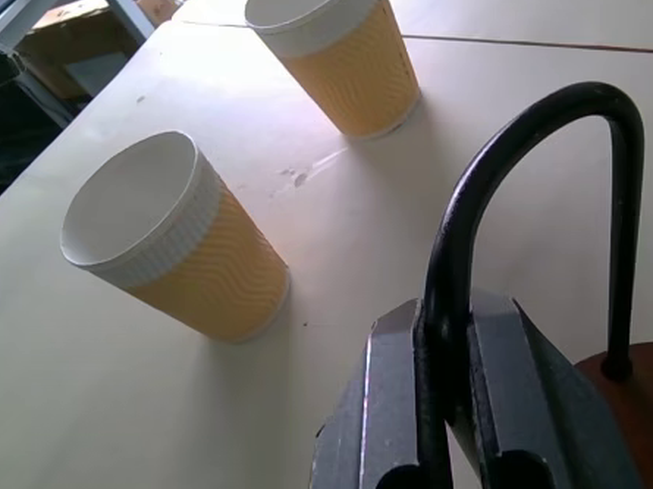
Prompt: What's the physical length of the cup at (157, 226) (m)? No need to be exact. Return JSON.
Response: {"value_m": 0.10}

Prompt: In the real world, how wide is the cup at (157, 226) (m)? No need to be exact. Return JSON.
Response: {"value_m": 0.06}

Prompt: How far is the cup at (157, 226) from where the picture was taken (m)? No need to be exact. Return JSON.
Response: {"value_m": 0.22}

